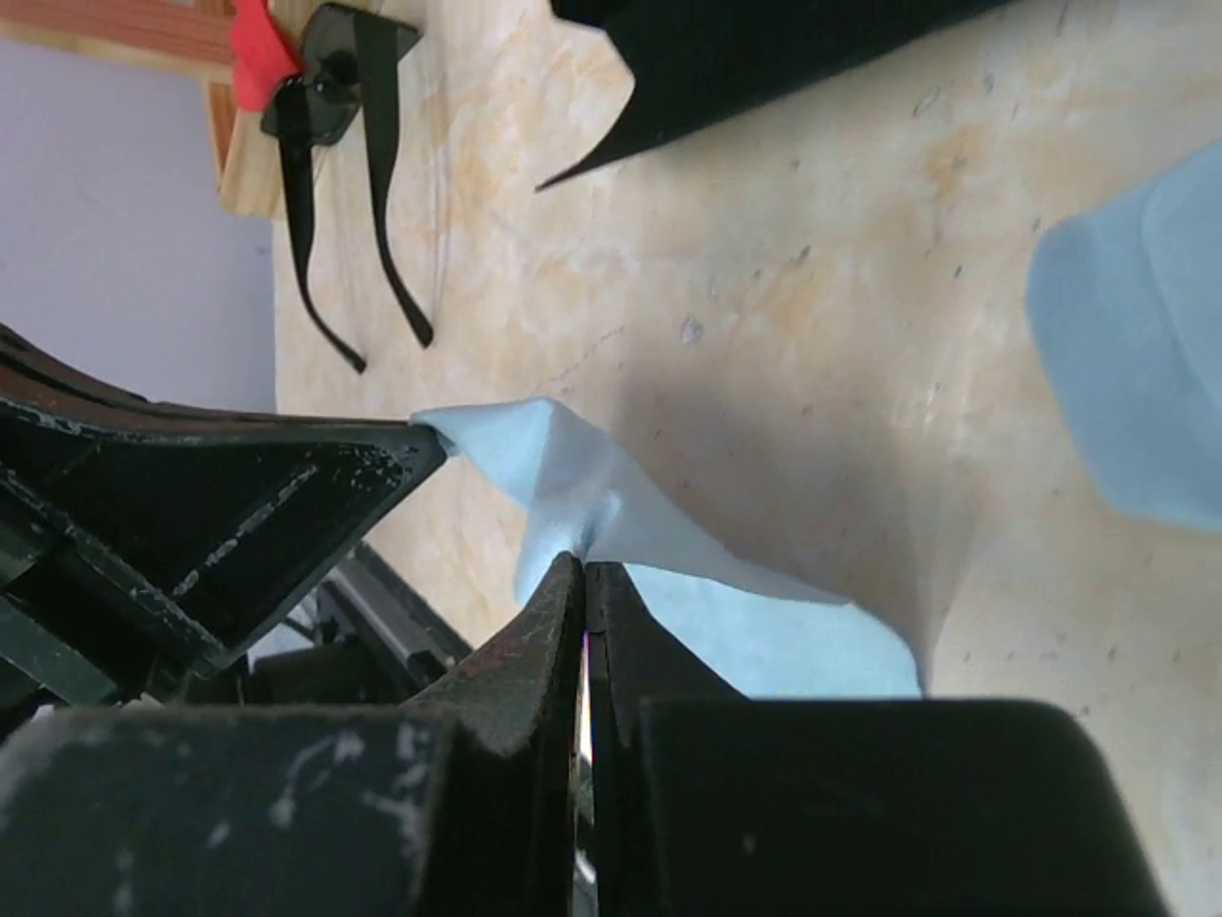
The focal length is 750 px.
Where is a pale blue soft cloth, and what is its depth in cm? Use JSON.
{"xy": [774, 635], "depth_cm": 19.4}
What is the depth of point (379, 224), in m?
0.34
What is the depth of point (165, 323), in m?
0.61
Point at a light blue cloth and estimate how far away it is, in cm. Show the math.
Position in the image: (1127, 277)
Opposite edges: (1124, 197), (1124, 511)
Size in the image = 511 − 197 = 314 px
True size ≈ 5.4 cm
Distance = focal length × true size / size in the image = 750 × 5.4 / 314 = 12.9 cm
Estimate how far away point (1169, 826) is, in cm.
13.0
